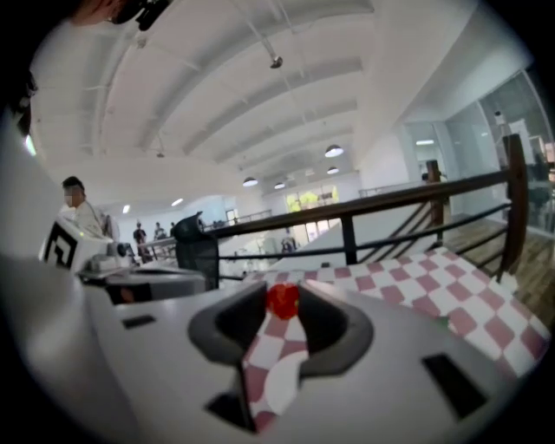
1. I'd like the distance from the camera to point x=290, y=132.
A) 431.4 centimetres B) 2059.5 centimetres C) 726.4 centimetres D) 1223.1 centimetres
A
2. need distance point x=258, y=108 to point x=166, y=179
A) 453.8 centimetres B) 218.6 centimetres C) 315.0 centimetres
A
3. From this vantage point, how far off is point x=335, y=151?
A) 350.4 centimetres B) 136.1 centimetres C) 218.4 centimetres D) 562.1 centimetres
A
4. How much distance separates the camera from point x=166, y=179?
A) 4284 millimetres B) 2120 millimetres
A
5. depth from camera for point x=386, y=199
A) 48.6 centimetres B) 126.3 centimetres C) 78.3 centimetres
A
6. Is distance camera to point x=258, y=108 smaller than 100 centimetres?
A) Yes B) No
B
